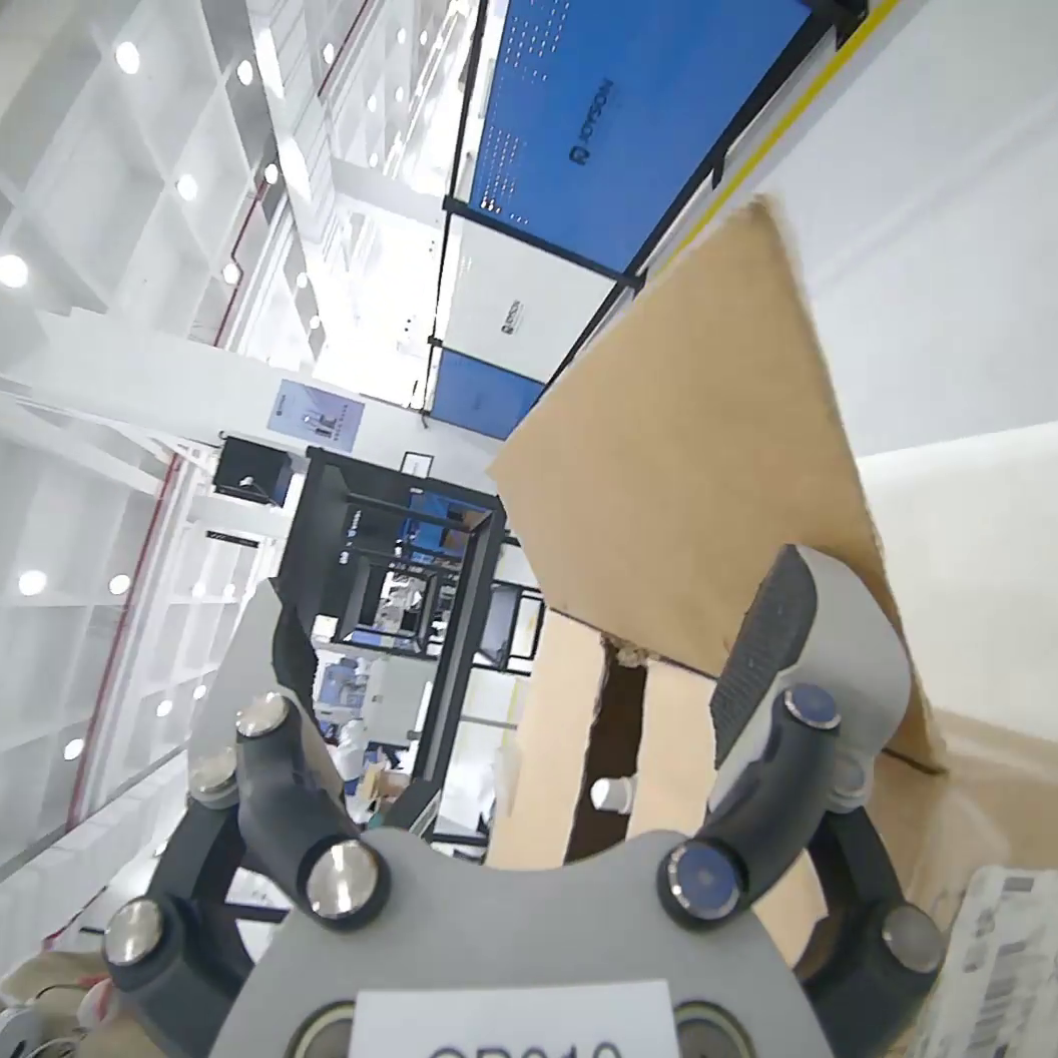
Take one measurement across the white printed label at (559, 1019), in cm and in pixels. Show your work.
Real span ≈ 3.2 cm
Opposite edges: (354, 1019), (673, 1019)
Span in the image = 673 - 354 = 319 px
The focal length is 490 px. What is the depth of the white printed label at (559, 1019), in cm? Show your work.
Distance = focal length · real span / span in the image = 490 · 3.2 / 319 = 4.9 cm
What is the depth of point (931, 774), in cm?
10.4
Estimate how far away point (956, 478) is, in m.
0.258
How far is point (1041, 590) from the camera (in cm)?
20.8
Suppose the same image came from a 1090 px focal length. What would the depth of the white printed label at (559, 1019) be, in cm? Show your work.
Distance = focal length · real span / span in the image = 1090 · 3.2 / 319 = 10.9 cm
